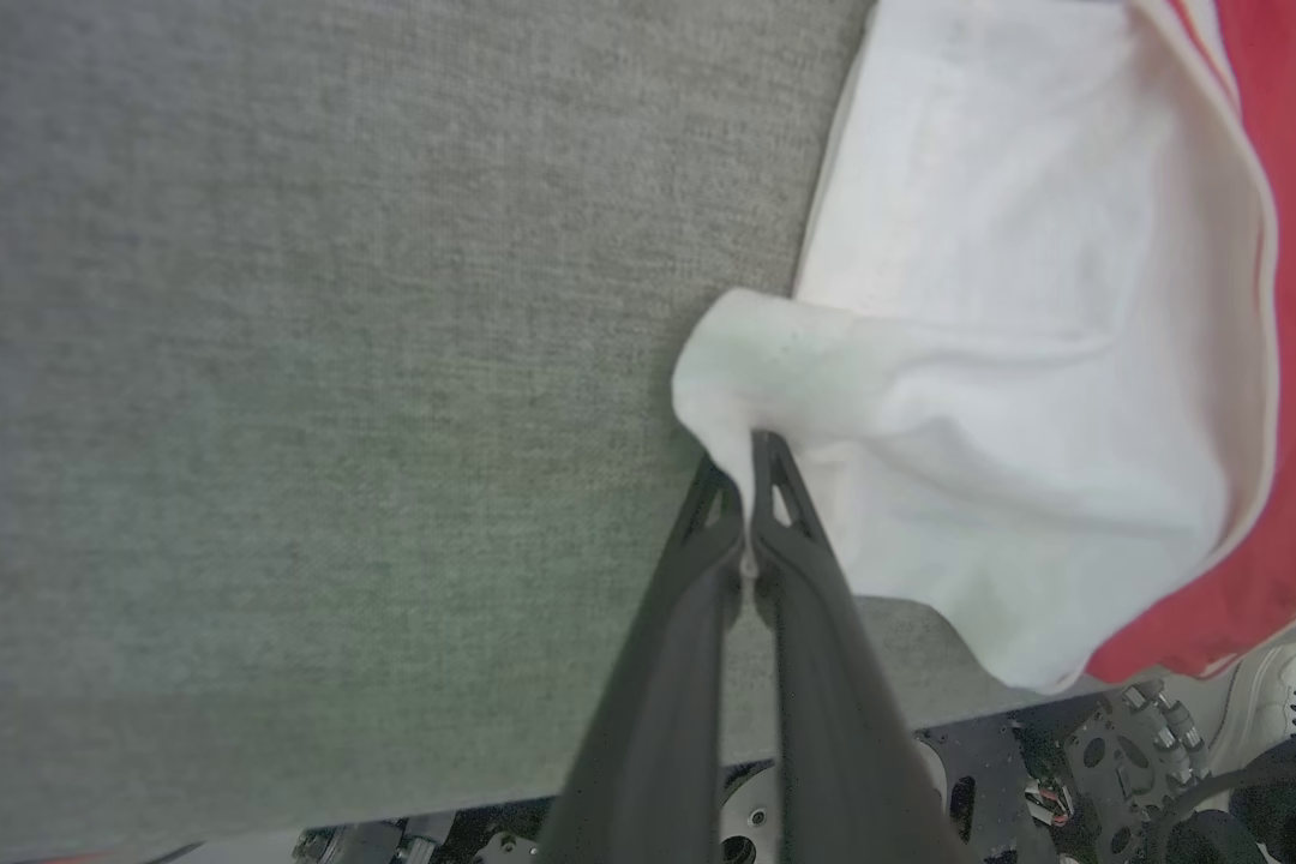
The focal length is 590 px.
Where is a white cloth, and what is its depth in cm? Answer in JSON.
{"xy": [1008, 376], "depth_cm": 10.9}
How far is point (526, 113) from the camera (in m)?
0.079
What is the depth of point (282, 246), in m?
0.074
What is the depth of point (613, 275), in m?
0.088
